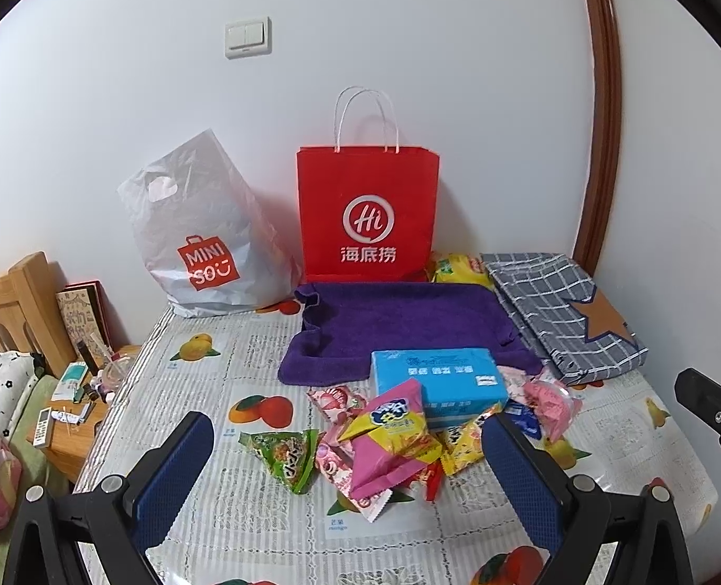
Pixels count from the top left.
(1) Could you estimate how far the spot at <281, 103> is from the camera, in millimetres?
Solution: It's 524 millimetres away.
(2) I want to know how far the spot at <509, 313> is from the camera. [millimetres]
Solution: Depth: 544 millimetres.
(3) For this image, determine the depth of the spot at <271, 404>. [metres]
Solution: 0.381 metres, roughly.
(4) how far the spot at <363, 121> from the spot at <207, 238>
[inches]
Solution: Somewhere around 14.0 inches.
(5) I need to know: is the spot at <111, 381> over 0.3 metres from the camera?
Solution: Yes.
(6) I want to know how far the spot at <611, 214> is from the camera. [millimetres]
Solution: It's 608 millimetres away.
